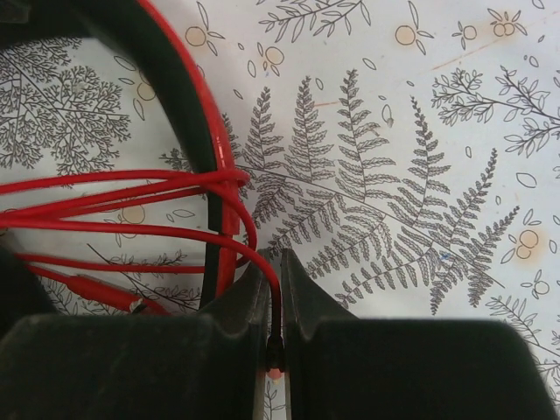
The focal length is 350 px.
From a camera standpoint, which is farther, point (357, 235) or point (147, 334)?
point (357, 235)

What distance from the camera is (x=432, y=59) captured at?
0.15 metres

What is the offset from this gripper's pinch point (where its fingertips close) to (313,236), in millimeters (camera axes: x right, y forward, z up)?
(16, 4, 9)

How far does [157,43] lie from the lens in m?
0.13

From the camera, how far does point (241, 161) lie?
149mm

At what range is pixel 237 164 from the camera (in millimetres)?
149

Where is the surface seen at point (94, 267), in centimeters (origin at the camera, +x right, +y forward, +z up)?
(-8.3, 15.2, -2.4)

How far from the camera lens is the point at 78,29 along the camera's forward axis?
140mm

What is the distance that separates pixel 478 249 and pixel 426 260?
0.95 inches

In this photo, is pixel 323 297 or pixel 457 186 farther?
pixel 457 186

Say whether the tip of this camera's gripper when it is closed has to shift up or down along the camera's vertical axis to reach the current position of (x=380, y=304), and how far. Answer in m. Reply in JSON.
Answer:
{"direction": "down", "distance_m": 0.023}

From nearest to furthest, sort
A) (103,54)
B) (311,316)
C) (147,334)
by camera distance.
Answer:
(147,334)
(311,316)
(103,54)

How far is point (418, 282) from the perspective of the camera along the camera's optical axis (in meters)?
0.16

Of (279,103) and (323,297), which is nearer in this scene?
(323,297)

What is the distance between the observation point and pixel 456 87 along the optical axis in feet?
0.48

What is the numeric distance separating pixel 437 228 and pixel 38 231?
178mm

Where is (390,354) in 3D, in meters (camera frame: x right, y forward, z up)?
(0.010, 0.032, -0.013)

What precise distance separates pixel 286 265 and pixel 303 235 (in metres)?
0.04

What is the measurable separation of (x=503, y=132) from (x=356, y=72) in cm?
7.0

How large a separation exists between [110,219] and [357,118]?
116mm

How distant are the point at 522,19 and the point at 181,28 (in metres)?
0.14

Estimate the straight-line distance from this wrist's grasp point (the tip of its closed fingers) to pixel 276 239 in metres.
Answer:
0.009

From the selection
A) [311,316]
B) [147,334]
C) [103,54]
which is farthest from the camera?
[103,54]

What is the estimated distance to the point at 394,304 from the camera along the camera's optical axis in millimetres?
157

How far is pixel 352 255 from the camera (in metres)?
0.15

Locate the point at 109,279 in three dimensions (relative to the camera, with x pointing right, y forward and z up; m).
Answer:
(-0.077, 0.154, -0.030)

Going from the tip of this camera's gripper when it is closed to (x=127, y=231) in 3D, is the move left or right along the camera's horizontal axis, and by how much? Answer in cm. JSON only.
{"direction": "left", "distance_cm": 5.7}
